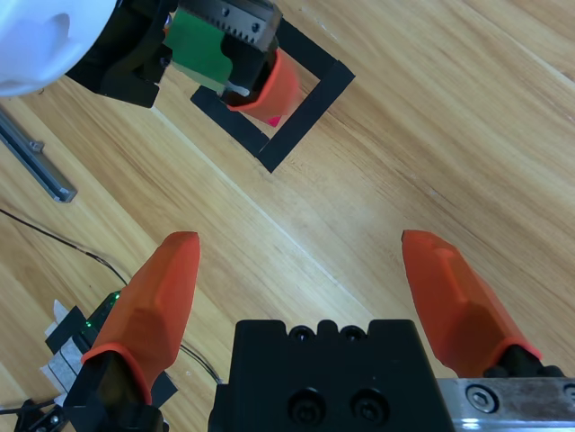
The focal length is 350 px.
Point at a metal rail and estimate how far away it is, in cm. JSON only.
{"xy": [35, 157], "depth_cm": 33.7}
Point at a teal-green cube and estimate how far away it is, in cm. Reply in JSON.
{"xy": [200, 47], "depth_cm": 13.2}
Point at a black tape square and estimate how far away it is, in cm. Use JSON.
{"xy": [306, 112], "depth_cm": 28.7}
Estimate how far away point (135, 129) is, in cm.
32.6
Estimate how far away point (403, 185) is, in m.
0.27
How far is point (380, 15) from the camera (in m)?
0.27
